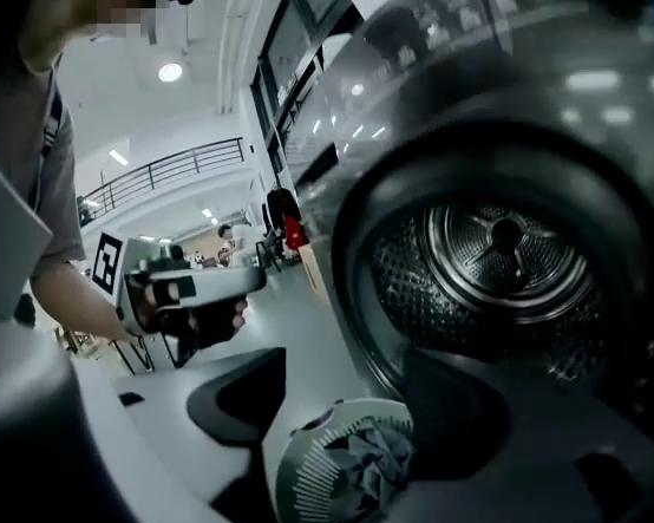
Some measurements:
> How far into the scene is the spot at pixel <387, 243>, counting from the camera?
53.7cm.
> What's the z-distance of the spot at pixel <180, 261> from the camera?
18.9cm.
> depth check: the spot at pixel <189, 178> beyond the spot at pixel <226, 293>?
Yep.
